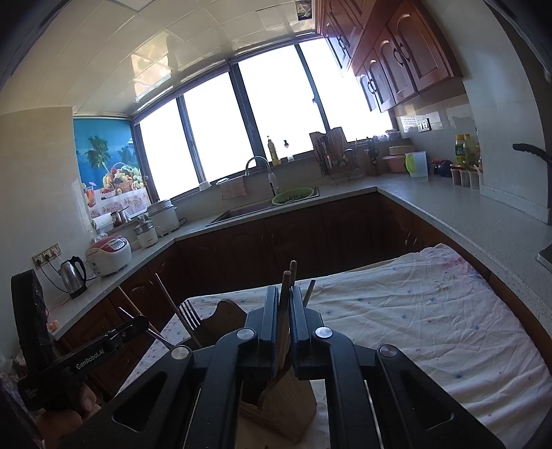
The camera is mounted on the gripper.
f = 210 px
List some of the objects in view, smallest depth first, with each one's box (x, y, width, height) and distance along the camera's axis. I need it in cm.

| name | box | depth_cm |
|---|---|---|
| knife block | [201, 299, 116, 144] | 15.4 |
| white rice cooker | [85, 235, 46, 41] | 93.2 |
| pink bowl | [382, 154, 25, 19] | 130.2 |
| green plastic basket | [272, 188, 43, 18] | 144.5 |
| white rice cooker | [147, 200, 33, 37] | 168.0 |

